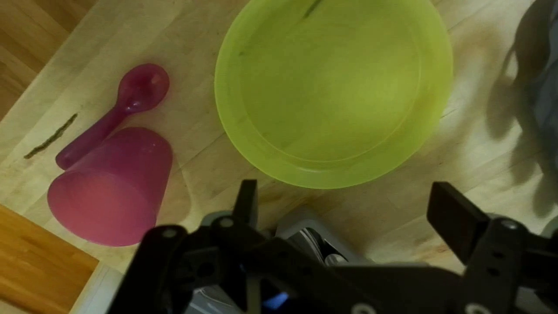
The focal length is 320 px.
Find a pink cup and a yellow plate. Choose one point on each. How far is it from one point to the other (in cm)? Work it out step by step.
Pink cup: pixel (111, 196), depth ≈ 22.8 cm
Yellow plate: pixel (333, 93), depth ≈ 27.2 cm
Difference in the image plane ≈ 18.5 cm
Depth difference = 27.2 - 22.8 = 4.4 cm
Straight-line distance = √(difference in the image plane² + depth difference²) = √(18.5² + 4.4²) = 19.0 cm
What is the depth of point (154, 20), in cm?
24.0
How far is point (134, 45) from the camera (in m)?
0.25
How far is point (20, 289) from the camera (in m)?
1.70
